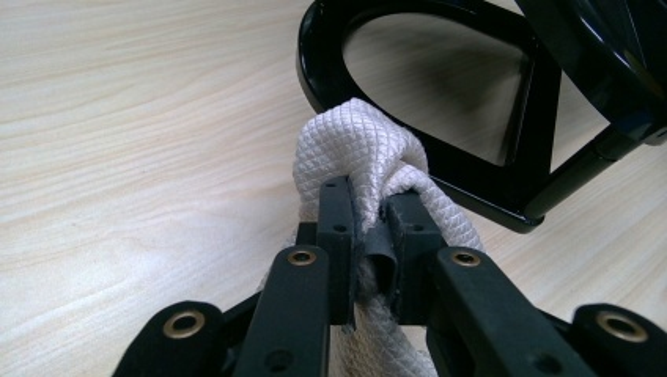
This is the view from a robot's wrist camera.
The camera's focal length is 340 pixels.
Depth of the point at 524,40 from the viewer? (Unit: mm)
350 mm
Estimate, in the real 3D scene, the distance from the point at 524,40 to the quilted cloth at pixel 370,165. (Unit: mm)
346 mm
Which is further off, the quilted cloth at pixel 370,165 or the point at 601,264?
the point at 601,264
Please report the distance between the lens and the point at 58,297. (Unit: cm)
17.0 cm
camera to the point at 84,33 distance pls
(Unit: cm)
27.3 cm
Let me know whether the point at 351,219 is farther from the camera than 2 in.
yes
